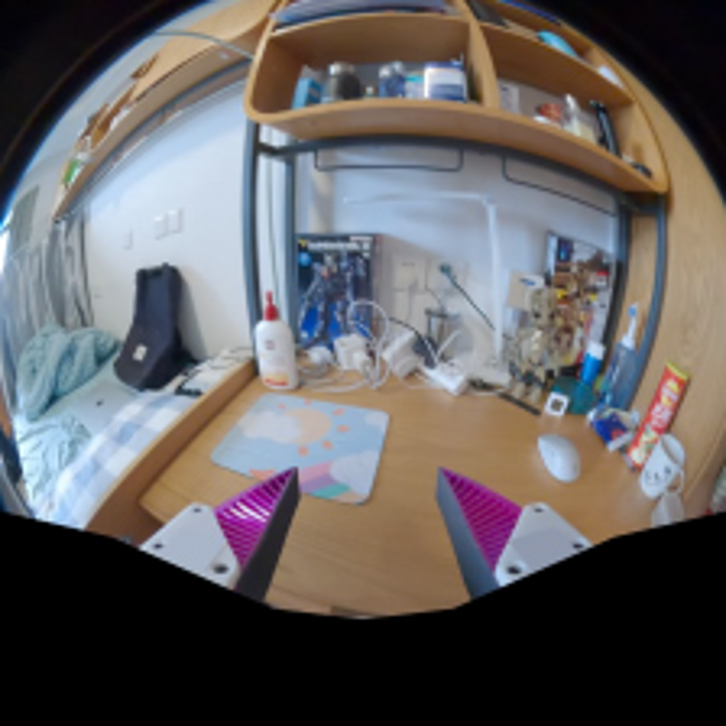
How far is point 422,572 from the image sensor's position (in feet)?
0.806

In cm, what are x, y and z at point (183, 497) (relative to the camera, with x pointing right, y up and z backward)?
(-26.4, -19.8, -31.4)

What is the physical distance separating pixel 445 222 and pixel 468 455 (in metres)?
0.510

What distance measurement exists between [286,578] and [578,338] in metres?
0.750

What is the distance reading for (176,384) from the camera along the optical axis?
2.603 ft

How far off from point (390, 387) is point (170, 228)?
3.118 feet

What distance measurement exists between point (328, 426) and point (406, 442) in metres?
0.135

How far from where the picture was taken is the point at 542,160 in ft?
1.156

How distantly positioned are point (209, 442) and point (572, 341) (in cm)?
81.3

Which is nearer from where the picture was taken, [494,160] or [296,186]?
[494,160]

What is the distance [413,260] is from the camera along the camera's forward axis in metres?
0.647

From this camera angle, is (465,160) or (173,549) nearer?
(173,549)

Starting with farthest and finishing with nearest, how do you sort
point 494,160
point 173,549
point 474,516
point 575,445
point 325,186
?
point 325,186, point 494,160, point 575,445, point 474,516, point 173,549

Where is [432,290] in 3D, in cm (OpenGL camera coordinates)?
(16.9, 17.6, -66.5)

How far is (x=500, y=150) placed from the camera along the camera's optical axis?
1.224ft

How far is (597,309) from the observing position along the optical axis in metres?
0.499

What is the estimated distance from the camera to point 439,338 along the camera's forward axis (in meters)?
0.635

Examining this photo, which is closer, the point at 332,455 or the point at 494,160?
the point at 332,455

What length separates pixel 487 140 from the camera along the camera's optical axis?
36.5 cm

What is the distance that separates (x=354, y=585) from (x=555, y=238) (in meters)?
0.715

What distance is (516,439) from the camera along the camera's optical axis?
1.437 feet

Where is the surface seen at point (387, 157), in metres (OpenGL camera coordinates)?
(0.057, 0.492, -0.548)

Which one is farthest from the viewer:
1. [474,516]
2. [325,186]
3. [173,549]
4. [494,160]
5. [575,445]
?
[325,186]
